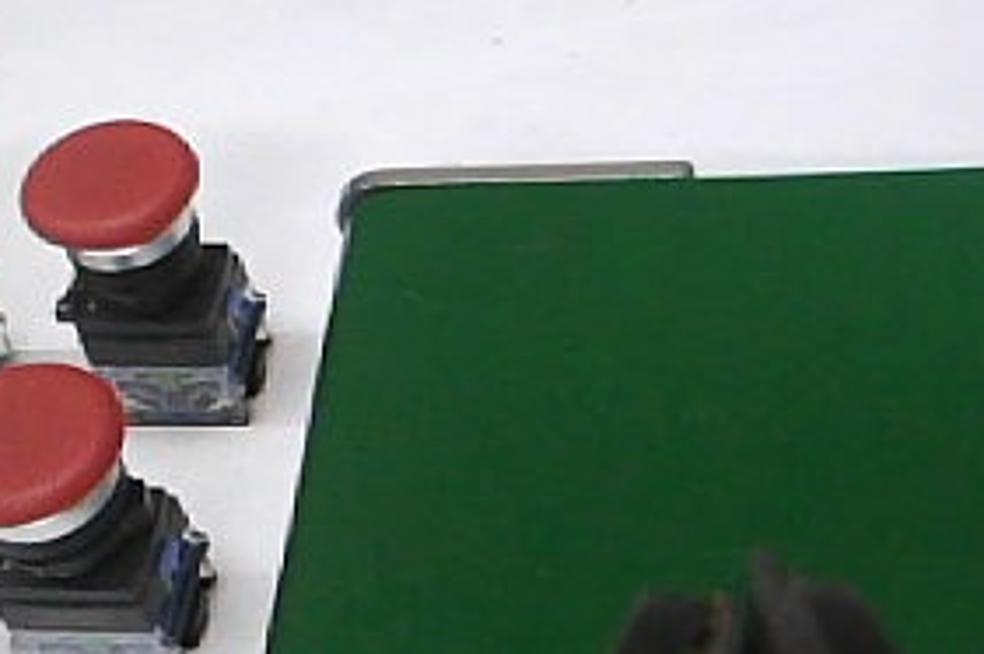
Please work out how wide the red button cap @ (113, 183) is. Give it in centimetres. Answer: My estimate is 4 centimetres.
